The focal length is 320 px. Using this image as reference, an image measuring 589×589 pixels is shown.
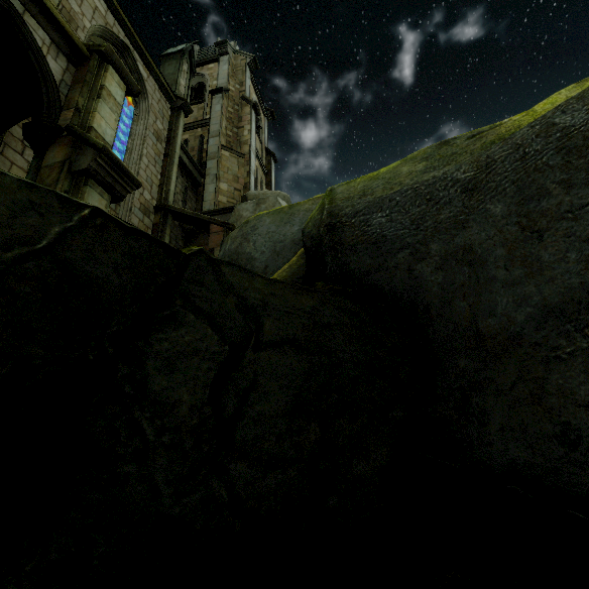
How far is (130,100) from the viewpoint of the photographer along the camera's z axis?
14.1 metres

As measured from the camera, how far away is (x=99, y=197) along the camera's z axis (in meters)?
5.51

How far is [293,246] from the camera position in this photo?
5679mm

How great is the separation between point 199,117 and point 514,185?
21657mm

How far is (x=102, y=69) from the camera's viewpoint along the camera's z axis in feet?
21.5

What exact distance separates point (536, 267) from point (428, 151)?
181 cm

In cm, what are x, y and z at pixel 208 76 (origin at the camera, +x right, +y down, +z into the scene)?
(-574, -1451, 2182)

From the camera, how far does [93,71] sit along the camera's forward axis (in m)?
6.41

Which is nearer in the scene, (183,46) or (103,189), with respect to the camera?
(103,189)

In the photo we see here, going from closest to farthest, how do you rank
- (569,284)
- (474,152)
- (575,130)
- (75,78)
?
(569,284) < (575,130) < (474,152) < (75,78)

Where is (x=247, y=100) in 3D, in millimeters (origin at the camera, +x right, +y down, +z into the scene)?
(-3014, -12460, 20998)

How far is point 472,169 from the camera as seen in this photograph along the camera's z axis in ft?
10.4

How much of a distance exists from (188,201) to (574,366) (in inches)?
674

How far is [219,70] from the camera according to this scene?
21.8 metres

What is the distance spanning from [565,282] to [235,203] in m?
16.5

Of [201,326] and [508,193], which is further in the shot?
[508,193]

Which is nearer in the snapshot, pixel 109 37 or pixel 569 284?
pixel 569 284

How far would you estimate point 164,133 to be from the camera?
14880mm

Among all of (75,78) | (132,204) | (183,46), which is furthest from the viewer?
(183,46)

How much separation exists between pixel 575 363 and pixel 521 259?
0.93m

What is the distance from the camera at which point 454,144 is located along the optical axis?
11.7ft

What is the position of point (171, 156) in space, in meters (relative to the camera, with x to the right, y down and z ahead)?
(-5.42, -6.08, 14.48)

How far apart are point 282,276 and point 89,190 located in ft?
11.6
